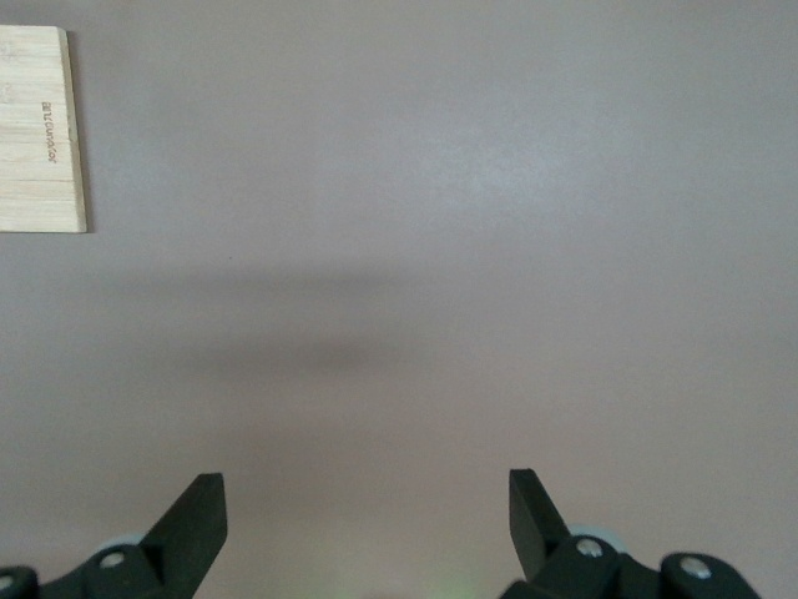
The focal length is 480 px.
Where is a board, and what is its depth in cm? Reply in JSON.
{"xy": [38, 137], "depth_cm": 57.7}
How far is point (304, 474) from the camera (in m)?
0.67
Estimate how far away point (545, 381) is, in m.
0.64
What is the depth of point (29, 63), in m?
0.56
